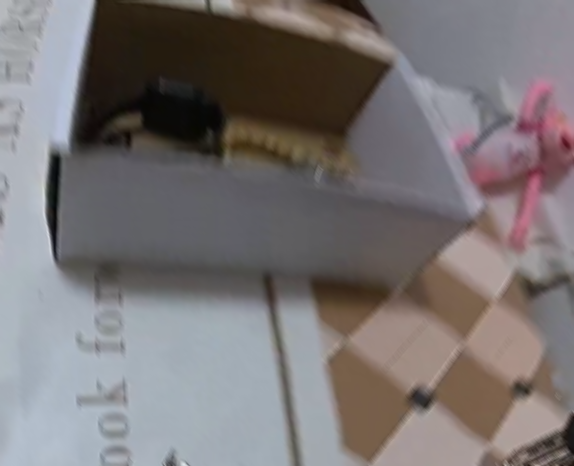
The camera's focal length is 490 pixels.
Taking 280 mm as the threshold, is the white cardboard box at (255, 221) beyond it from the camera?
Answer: No
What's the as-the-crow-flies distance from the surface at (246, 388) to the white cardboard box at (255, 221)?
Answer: About 69 mm
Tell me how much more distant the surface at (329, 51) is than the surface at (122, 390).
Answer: About 93 mm
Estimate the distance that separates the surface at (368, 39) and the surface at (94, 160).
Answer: About 370 mm
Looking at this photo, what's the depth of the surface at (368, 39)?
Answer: About 446 mm
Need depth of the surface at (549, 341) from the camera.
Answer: About 800 mm
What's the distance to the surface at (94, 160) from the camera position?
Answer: About 147 mm
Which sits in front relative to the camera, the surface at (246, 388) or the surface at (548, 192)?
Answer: The surface at (246, 388)
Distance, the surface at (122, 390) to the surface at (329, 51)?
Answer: About 208 mm
